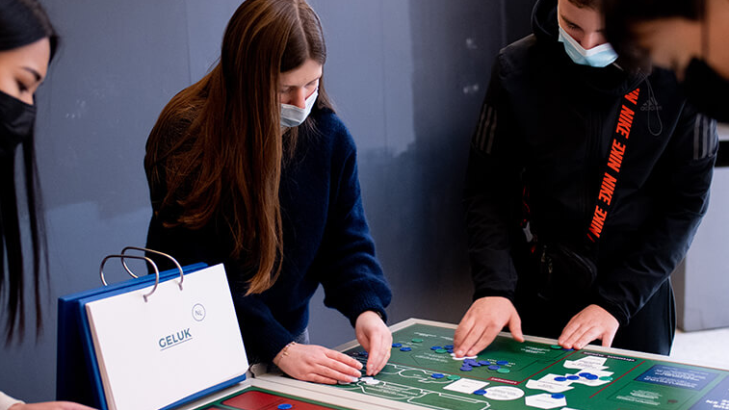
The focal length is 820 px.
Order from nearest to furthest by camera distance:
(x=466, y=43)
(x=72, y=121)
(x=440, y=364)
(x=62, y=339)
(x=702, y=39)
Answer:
(x=702, y=39) → (x=62, y=339) → (x=440, y=364) → (x=72, y=121) → (x=466, y=43)

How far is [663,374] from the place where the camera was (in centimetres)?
157

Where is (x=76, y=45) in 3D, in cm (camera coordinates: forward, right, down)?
(251, -87, -48)

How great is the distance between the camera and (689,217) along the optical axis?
1.96 m

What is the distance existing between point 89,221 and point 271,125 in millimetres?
1079

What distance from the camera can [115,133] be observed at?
263cm

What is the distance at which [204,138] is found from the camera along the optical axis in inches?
70.3

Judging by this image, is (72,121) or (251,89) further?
(72,121)

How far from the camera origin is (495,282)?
1.95 metres

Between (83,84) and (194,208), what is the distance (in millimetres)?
991

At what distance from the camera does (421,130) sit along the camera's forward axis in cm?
405

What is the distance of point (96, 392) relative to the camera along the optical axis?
140 centimetres

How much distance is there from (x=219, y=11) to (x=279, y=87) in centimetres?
131

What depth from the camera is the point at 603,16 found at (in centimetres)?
92

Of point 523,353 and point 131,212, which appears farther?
point 131,212

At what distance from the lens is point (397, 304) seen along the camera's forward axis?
4.00 metres

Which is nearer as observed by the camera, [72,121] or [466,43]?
[72,121]

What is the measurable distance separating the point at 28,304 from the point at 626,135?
1.71 meters

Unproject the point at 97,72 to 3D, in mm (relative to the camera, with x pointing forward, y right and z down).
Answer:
(2576, -823, -410)

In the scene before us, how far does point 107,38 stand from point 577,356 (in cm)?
175

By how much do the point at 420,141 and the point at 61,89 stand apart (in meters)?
1.97

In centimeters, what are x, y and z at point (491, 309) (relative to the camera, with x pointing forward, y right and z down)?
(185, 29, 24)

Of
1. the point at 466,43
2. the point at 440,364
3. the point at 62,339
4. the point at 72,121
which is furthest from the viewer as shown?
the point at 466,43
